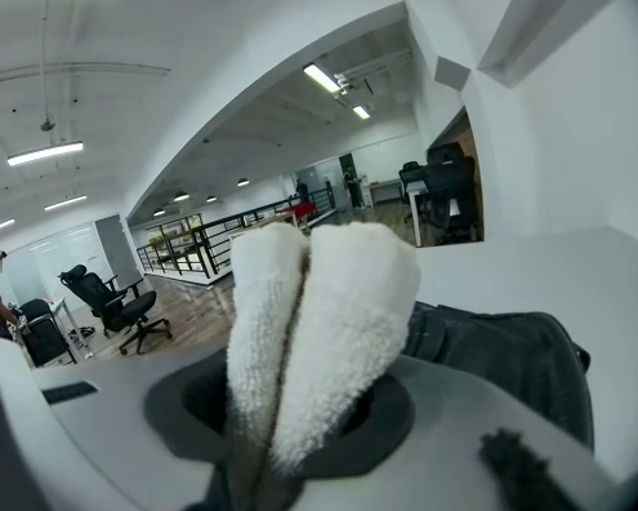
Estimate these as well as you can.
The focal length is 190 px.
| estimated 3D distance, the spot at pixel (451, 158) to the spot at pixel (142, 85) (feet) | 13.8 |
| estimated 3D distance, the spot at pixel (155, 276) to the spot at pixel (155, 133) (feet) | 13.9 |
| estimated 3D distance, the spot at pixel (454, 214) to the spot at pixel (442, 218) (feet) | 0.4 |
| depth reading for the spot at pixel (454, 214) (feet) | 5.6 |
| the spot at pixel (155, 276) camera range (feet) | 15.0 |
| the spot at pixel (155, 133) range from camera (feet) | 7.2 |
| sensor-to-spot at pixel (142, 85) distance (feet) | 5.2 |
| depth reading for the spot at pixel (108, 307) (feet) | 3.9 |
